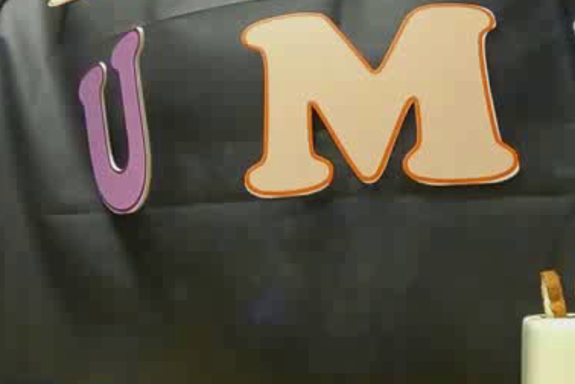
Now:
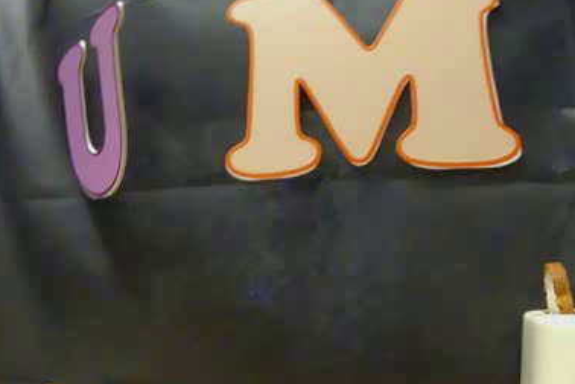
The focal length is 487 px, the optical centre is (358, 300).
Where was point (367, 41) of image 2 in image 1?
[373, 64]
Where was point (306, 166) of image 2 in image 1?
[319, 184]
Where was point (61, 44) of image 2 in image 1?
[80, 64]
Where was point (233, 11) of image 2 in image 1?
[247, 35]
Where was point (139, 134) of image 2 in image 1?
[161, 154]
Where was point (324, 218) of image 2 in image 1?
[337, 232]
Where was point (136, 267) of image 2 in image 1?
[160, 279]
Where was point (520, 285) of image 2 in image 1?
[520, 292]
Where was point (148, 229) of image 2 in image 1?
[170, 242]
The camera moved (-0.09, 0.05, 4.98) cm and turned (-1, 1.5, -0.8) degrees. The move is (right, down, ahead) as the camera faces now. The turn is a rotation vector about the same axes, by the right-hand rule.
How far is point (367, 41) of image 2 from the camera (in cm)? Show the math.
In image 1: (373, 64)
Lens distortion: too large to triangulate
Depth by eye: about 62.9 cm
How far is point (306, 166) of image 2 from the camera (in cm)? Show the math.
In image 1: (319, 184)
Lens distortion: too large to triangulate
Depth by eye: about 65.2 cm
